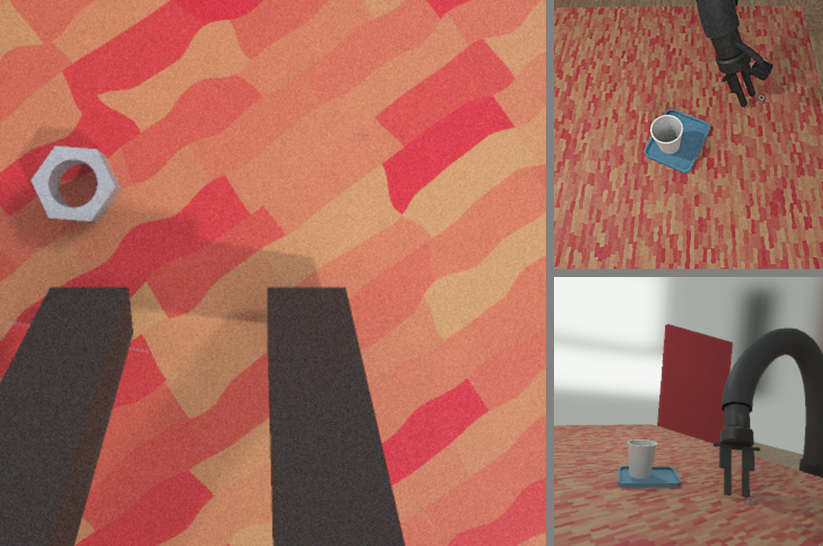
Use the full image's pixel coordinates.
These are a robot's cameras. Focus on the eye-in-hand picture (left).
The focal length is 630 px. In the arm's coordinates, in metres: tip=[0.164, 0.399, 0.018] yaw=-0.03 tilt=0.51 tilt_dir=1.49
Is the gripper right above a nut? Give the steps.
Nut: at (54, 175)
Spot straight below the gripper: (200, 305)
Offset right in the picture ≈ -0.026 m
Offset up in the picture ≈ 0.024 m
Picture right, in the arm's axes = (cos(yaw), sin(yaw)) = (cos(-0.03), sin(-0.03)) = (1.000, -0.030)
Picture up, in the arm's axes = (-sin(yaw), cos(yaw)) = (0.030, 1.000)
Move = offset right · picture right + offset up · picture up = -0.026 · (1.000, -0.030) + 0.024 · (0.030, 1.000) = (-0.025, 0.025) m
Target = tip + move = (0.164, 0.399) + (-0.025, 0.025) = (0.139, 0.424) m
Length of the move = √((-0.025)² + 0.025²) = 0.035 m
Lined up (within 0.02 m)? 0.035 ≥ 0.02, so no
